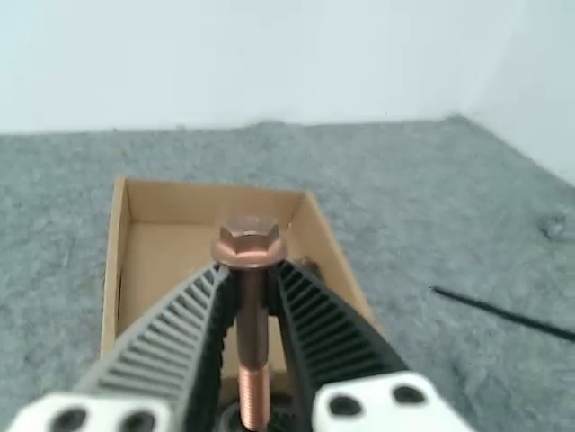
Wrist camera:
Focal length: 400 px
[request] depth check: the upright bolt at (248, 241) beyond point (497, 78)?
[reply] no
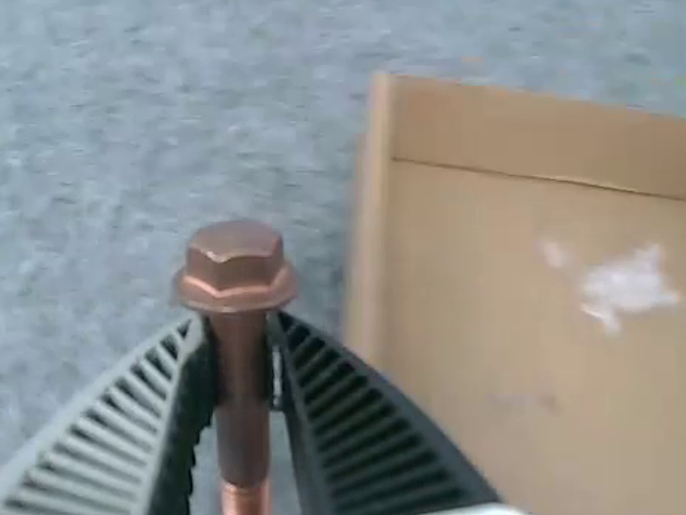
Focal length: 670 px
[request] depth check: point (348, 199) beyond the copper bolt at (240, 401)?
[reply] yes
